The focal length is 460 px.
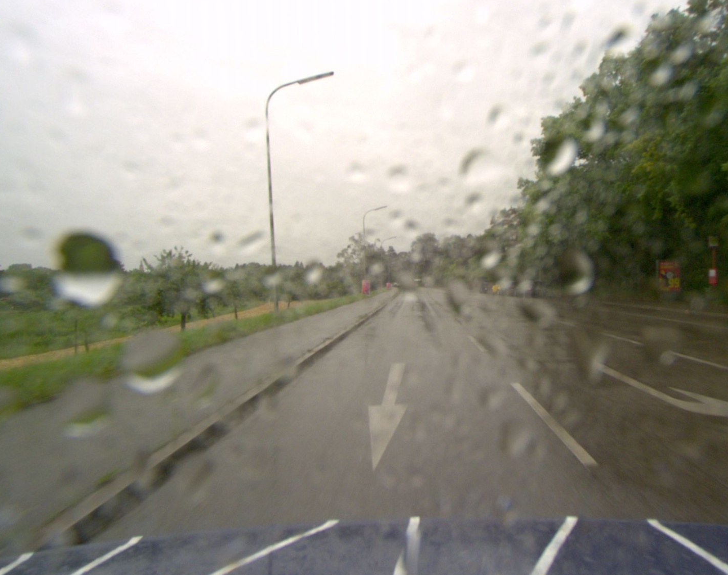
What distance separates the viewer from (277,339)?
41.9ft

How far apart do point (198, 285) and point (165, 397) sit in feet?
96.9

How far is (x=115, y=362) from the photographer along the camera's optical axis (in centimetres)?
800

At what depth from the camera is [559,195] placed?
2389 cm

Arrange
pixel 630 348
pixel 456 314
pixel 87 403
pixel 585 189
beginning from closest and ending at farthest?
pixel 87 403
pixel 630 348
pixel 456 314
pixel 585 189

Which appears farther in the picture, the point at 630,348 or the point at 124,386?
the point at 630,348

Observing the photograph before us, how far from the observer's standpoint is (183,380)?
768 cm

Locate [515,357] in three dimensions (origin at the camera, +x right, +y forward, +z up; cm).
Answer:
(313, 918, -144)

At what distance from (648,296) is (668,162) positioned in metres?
12.0

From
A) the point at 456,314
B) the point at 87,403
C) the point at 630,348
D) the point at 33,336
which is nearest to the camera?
the point at 87,403

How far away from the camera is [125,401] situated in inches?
257

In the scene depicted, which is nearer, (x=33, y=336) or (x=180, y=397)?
(x=180, y=397)

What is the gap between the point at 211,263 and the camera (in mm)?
35510

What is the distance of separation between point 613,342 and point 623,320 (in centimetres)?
636

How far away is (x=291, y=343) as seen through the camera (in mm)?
11827

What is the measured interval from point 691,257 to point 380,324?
68.1 feet

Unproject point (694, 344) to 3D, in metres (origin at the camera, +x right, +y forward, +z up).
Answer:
(7.50, 9.71, -1.28)

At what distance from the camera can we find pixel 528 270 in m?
47.9

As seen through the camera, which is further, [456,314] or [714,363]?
[456,314]

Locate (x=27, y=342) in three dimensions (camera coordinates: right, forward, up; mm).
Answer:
(-25443, 39054, -4227)

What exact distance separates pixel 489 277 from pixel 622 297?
33.9 metres

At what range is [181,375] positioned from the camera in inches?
315

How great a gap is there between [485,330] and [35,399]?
11.1m
